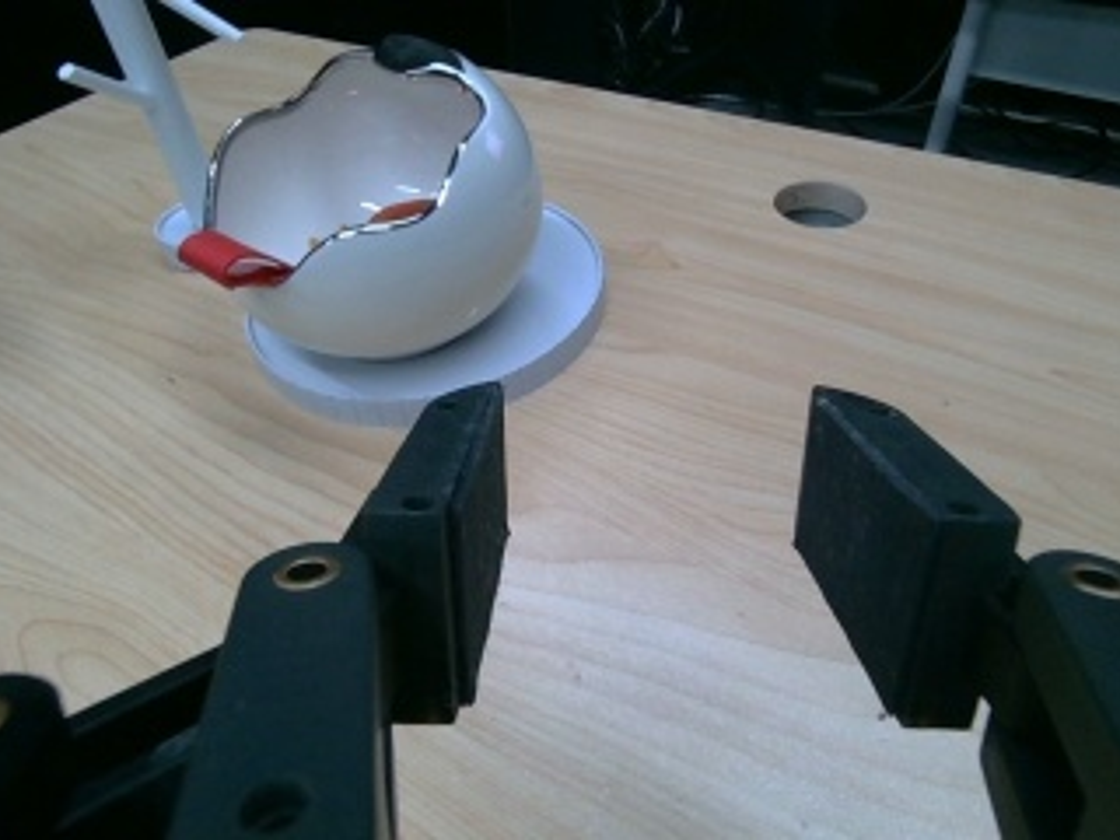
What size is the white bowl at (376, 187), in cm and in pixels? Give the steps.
Real span ≈ 12.2 cm
Edge pixels: (273, 332), (481, 72)
Apparent span = √((481 − 273)² + (332 − 72)²) = 333 px
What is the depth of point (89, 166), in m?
0.496
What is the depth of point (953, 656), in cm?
7.7
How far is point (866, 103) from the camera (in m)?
1.871
